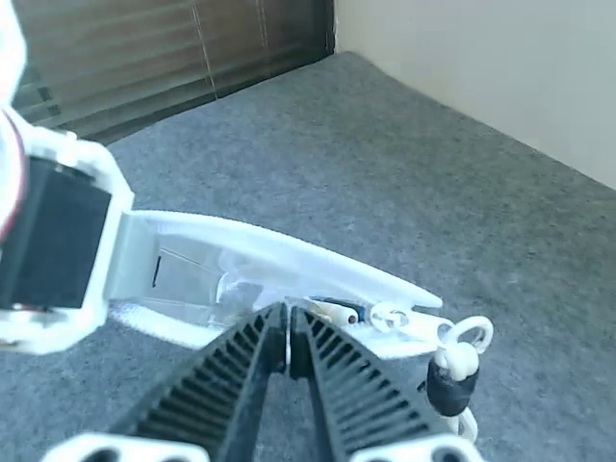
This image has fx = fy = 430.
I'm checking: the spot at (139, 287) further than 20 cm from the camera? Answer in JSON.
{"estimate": false}

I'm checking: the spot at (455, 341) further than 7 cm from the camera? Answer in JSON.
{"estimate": true}

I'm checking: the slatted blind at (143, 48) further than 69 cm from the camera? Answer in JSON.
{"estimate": false}

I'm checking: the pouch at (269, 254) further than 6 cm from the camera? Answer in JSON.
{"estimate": true}

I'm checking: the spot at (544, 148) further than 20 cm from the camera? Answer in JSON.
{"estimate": true}

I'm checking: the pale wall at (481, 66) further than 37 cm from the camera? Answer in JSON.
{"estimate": true}

